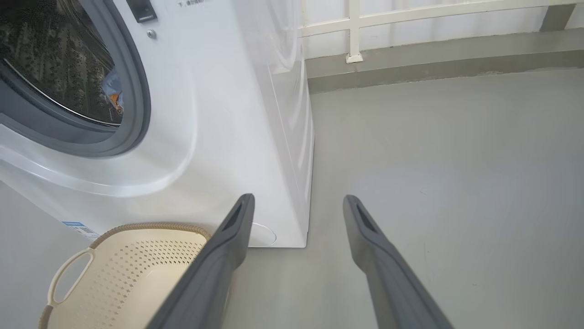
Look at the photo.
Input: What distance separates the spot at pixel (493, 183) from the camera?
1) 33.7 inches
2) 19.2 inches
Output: 2
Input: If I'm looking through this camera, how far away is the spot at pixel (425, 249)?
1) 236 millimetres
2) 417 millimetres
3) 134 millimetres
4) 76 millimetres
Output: 2
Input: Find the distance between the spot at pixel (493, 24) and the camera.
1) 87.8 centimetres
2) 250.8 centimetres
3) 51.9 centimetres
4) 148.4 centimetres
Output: 1
